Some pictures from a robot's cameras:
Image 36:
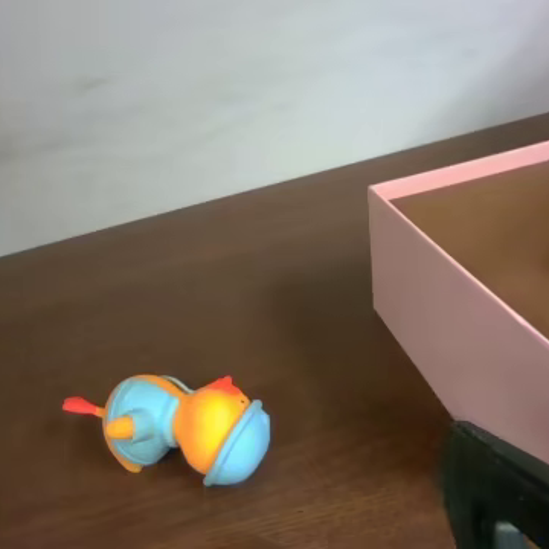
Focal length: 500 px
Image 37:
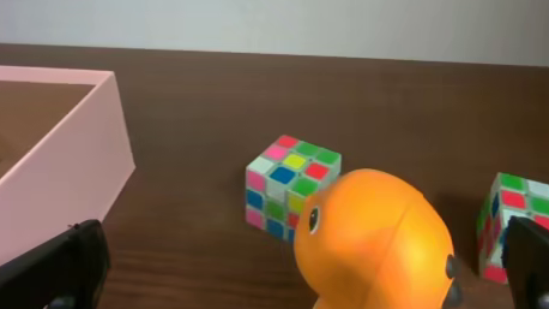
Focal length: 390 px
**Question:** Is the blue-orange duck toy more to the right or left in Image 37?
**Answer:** right

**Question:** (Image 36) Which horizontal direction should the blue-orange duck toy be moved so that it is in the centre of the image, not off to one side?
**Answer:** right

